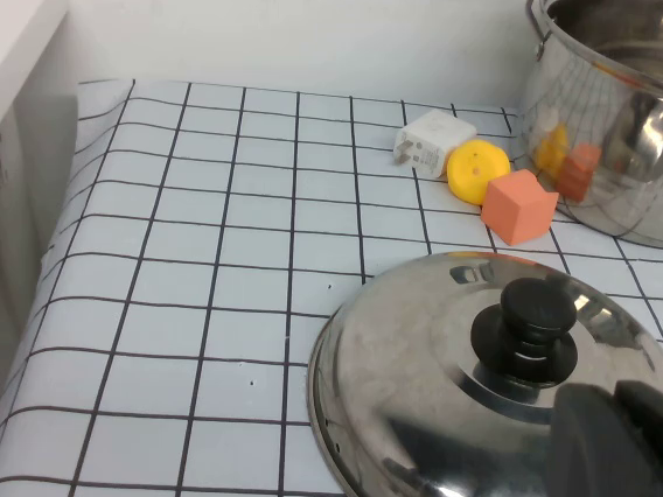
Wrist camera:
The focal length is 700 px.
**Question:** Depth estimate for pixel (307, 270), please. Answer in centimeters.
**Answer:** Roughly 46.1cm.

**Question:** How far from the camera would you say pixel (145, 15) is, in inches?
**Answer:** It's roughly 24.8in from the lens.

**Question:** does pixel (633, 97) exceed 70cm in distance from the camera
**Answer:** no

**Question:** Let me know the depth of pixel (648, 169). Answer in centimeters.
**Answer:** Its depth is about 49.3cm.

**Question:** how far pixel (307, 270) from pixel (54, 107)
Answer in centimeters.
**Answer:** Roughly 36.6cm in a straight line.

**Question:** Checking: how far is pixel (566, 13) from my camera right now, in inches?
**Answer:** 22.7in.

